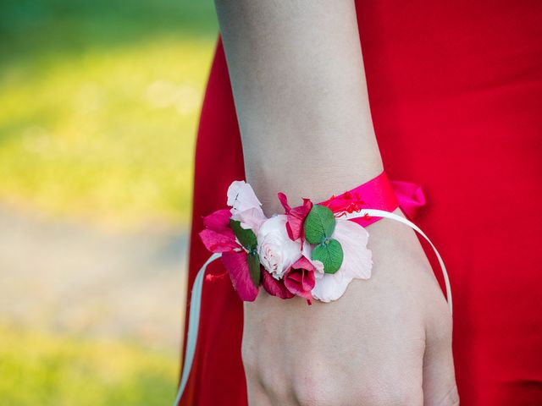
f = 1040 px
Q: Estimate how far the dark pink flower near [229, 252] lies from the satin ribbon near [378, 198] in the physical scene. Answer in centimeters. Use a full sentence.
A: The dark pink flower near [229, 252] lies at a distance from the satin ribbon near [378, 198] of about 6.6 centimeters.
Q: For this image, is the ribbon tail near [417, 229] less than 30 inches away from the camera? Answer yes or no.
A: yes
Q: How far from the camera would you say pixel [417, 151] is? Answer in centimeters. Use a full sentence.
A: Pixel [417, 151] sits 46.8 centimeters from the camera.
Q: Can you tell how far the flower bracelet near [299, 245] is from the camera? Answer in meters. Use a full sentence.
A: The flower bracelet near [299, 245] appears at a camera distance of 0.416 meters.
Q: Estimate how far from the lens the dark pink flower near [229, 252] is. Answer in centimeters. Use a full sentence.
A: The dark pink flower near [229, 252] has a depth from the camera of 43.2 centimeters.
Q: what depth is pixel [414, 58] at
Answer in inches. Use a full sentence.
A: Pixel [414, 58] has a depth from the camera of 18.3 inches.
